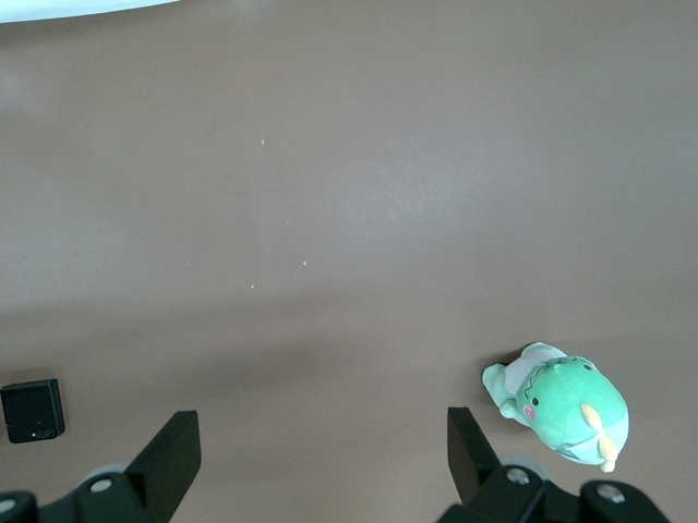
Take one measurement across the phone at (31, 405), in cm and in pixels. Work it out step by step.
Actual size ≈ 8.7 cm
Opposite edges: (28, 383), (37, 441)
Size in pixels = √((37 − 28)² + (441 − 383)²) = 59 px
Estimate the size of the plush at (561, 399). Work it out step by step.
Actual size ≈ 15.2 cm
Opposite edges: (510, 364), (625, 442)
Size in pixels = √((625 − 510)² + (442 − 364)²) = 139 px
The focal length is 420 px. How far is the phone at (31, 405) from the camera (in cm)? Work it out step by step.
Distance from the camera = focal length × actual size / size in pixels = 420 × 8.7 / 59 = 61.9 cm
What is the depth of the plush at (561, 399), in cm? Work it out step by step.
Distance from the camera = focal length × actual size / size in pixels = 420 × 15.2 / 139 = 45.9 cm
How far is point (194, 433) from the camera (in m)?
0.148
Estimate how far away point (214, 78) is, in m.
0.580
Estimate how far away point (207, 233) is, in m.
0.594
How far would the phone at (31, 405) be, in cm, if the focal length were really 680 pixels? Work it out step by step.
Distance from the camera = focal length × actual size / size in pixels = 680 × 8.7 / 59 = 100.3 cm
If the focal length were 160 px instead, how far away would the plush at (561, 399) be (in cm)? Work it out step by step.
Distance from the camera = focal length × actual size / size in pixels = 160 × 15.2 / 139 = 17.5 cm
